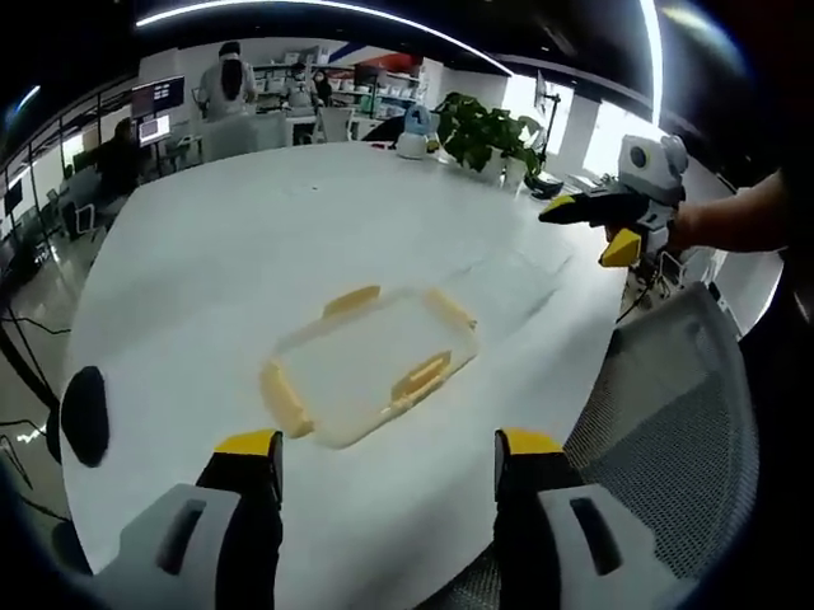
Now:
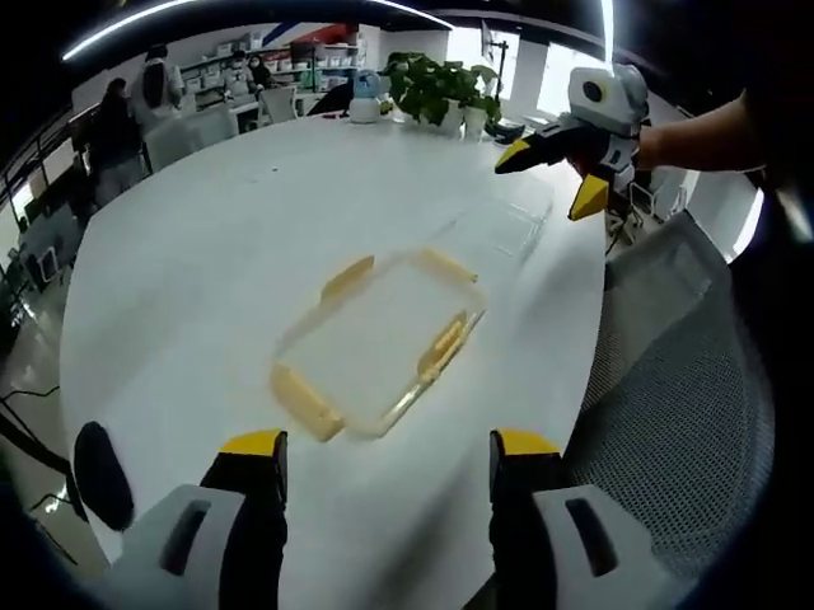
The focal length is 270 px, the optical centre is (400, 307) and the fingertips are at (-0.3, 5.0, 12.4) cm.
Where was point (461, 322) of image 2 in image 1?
[443, 361]
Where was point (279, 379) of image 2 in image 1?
[267, 374]
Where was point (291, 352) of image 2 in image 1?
[284, 356]
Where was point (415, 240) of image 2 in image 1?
[425, 279]
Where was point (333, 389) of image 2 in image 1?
[310, 395]
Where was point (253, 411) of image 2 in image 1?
[238, 399]
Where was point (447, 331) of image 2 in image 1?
[425, 366]
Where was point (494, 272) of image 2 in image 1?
[494, 321]
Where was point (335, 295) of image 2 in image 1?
[336, 314]
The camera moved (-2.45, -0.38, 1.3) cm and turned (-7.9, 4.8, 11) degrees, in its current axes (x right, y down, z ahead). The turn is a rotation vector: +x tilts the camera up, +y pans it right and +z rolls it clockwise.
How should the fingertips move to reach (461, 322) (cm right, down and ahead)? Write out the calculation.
Match in image 1: (443, 361)
Lens distortion: small
With the camera's turn undone = (443, 361) rotated by (7.9, -4.8, -11) degrees = (425, 316)
Shift in x = 425 - 461 = -36 px
Pixels from centre = 425 - 400 = 25 px
Depth = (focal length * move right - pixels from centre * move ahead) / shift = (270 * (-2.45) - 25 * 1.3) / (-36) = (-661.5 - 32.5) / (-36) = -694 / (-36) = 19.3 cm
Right of the camera = (x - centre x) * depth / focal length = (461 - 400) * 19.3 / 270 = 4.4 cm
Down from the camera = (y - centre y) * depth / focal length = (322 - 307) * 19.3 / 270 = 1.1 cm
From the fingertips = (right, down, depth) - fingertips = (4.4, 1.1, 19.3) - (-0.3, 5.0, 12.4) = (4.7, -3.9, 6.9) cm
Between the fingers? no
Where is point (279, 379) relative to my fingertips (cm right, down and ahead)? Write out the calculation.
Match in image 1: (267, 374)
Lens distortion: too large to triangulate
Estimated depth ≈ 18.1 cm
Right of the camera ≈ -9.0 cm
Down from the camera ≈ 5.3 cm
From the fingertips = (right, down, depth) - fingertips = (-9.0, 5.3, 18.1) - (-0.3, 5.0, 12.4) = (-8.7, 0.3, 5.7) cm
Between the fingers? no
